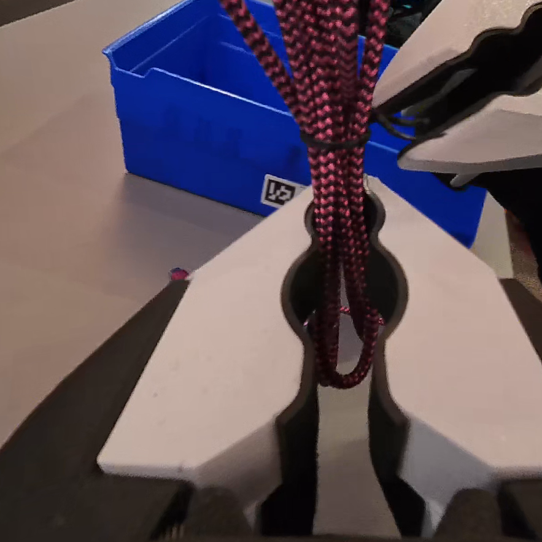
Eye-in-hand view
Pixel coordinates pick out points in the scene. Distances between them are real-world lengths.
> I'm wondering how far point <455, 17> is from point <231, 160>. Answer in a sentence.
The distance of point <231, 160> from point <455, 17> is about 271 mm.
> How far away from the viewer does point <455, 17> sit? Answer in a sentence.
Measured from the camera, point <455, 17> is 118 mm away.
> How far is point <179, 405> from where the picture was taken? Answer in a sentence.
The distance between the lens and point <179, 405> is 76 mm.
